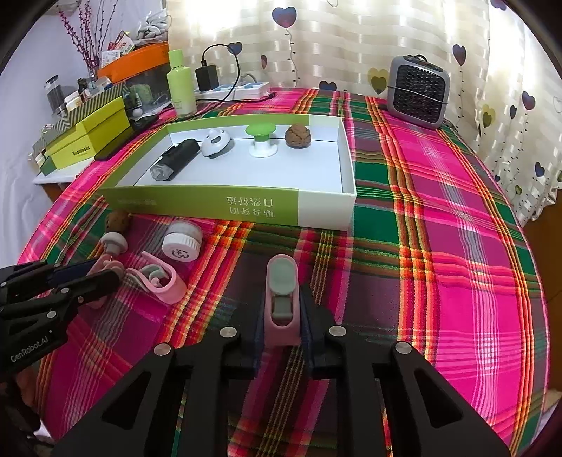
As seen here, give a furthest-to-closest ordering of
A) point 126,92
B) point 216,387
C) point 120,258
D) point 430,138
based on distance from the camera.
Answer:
point 126,92
point 430,138
point 120,258
point 216,387

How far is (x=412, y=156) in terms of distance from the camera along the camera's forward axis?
0.227 m

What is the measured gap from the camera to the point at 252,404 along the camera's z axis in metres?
0.087

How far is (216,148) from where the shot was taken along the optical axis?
0.737 feet

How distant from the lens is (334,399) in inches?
3.40

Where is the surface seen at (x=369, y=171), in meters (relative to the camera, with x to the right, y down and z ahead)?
(0.094, -0.067, 0.205)

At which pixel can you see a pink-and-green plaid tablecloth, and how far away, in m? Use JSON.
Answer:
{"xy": [439, 218], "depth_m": 0.159}

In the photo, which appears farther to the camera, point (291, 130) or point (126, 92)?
point (126, 92)

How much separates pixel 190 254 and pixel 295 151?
0.160 m

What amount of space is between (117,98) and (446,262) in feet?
2.210

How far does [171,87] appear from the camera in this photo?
31.1cm

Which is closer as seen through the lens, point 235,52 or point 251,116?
point 251,116

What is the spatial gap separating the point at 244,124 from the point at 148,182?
13.7 centimetres

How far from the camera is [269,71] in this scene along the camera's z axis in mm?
456

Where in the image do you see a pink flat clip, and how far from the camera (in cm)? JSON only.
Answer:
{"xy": [282, 299], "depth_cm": 10.7}

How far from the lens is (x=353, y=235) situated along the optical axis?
0.153 meters

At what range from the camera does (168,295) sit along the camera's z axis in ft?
0.389

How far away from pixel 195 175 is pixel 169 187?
0.073m

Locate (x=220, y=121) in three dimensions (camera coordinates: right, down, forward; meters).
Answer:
(-0.076, -0.146, 0.241)
